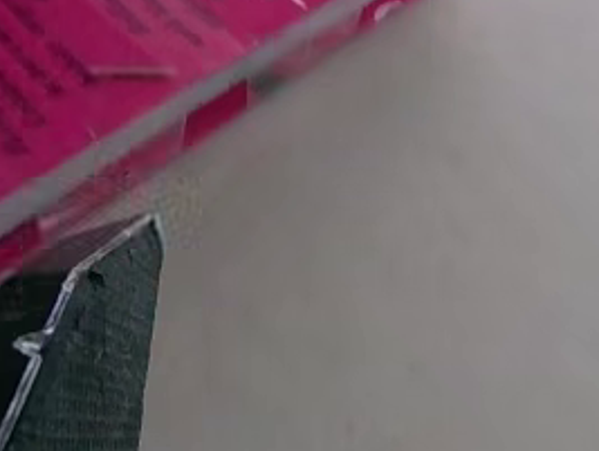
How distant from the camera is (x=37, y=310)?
0.074 meters

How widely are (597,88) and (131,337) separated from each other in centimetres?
19.7

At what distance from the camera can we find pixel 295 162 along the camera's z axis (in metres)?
0.223

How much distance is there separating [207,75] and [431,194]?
0.066 m

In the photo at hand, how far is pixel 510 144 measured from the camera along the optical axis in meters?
0.236

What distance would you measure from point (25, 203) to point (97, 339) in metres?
0.105

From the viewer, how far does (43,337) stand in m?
0.071

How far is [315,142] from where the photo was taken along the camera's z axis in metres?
0.227

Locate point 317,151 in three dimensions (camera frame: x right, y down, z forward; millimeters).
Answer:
(5, -19, 226)

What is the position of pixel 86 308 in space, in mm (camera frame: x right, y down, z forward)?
(-18, 7, 78)

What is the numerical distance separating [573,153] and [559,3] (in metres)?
0.060

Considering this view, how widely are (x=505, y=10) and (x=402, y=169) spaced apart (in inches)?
2.85

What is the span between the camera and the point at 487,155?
23.3 centimetres

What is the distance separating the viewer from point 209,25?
20.2cm

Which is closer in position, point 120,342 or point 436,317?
point 120,342

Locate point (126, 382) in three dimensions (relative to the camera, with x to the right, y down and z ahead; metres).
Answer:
(-0.017, 0.016, 0.091)

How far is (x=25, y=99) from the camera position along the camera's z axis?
184 mm

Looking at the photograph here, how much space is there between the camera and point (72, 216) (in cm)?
19.5

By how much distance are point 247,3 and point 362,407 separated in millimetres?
96

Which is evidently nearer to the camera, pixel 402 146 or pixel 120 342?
pixel 120 342
